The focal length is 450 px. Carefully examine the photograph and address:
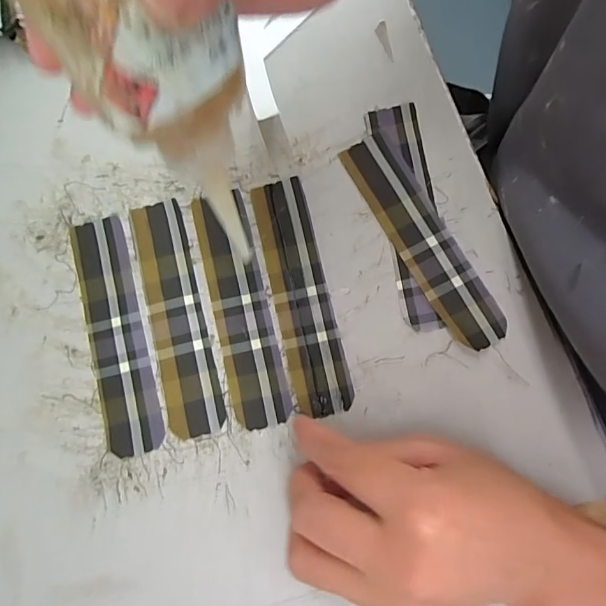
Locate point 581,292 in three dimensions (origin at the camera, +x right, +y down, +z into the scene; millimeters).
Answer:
(124, -5, 199)

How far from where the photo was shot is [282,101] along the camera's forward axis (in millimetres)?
287

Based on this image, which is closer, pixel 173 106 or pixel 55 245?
pixel 173 106

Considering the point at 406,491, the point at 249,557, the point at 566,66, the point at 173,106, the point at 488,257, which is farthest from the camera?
the point at 488,257

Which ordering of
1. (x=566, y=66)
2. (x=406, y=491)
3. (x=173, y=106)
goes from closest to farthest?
1. (x=173, y=106)
2. (x=406, y=491)
3. (x=566, y=66)

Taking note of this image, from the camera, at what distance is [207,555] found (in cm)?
23.2

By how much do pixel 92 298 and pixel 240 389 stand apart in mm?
105

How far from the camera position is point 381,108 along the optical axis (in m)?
0.283

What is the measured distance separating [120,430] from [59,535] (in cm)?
6.0

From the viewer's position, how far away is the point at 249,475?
0.794 feet

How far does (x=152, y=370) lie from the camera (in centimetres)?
25.8

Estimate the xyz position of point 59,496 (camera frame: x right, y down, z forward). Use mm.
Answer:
(-133, 105, 243)

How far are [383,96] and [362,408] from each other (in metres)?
0.195

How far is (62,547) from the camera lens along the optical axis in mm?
235

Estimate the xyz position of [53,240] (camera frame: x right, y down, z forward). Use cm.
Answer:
(-15.4, -3.9, 27.5)

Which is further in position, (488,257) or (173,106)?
(488,257)

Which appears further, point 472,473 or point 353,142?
point 353,142

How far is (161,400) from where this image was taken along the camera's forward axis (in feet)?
0.829

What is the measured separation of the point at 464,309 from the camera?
0.253 meters

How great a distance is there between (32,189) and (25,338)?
0.095 meters

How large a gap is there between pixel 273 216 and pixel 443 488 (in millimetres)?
176

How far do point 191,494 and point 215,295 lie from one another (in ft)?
0.365

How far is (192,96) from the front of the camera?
14.8cm
